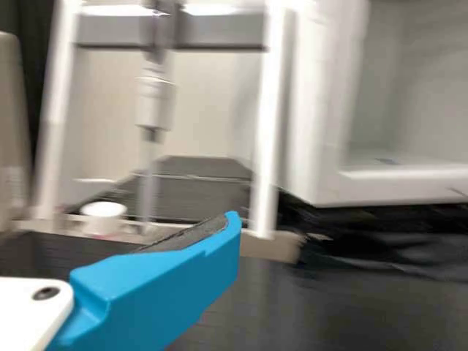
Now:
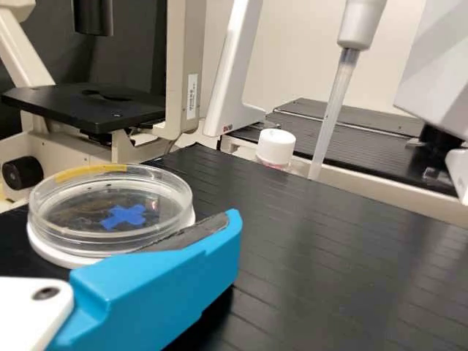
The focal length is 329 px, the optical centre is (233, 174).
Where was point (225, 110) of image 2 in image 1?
[56, 191]
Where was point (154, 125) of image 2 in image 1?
out of view
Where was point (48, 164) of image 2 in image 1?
out of view
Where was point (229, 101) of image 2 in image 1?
[60, 182]
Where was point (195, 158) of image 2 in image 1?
[20, 247]
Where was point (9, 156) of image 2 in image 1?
out of view
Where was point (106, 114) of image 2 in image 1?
out of view
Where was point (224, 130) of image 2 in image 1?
[60, 210]
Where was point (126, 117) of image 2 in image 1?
out of view
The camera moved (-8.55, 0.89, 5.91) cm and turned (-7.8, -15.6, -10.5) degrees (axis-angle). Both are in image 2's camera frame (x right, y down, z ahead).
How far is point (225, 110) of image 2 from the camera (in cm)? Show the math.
Match in image 1: (56, 191)
Lens distortion: small
Corrected for the turn = (56, 191) rotated by (7.8, 15.6, 10.5) degrees = (162, 125)
Shift in x = 162 - 225 = -63 px
Pixels from centre = 162 - 233 = -71 px
Depth = (focal length · move right - pixels from centre · move ahead) / shift = (329 · (-8.55) - (-71) · 5.91) / (-63) = (-2812.95 - (-419.61)) / (-63) = -2393.34 / (-63) = 38.0 cm
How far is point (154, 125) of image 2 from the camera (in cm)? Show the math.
Match in image 1: out of view, so can't triangulate
Estimated depth ≈ 36.7 cm
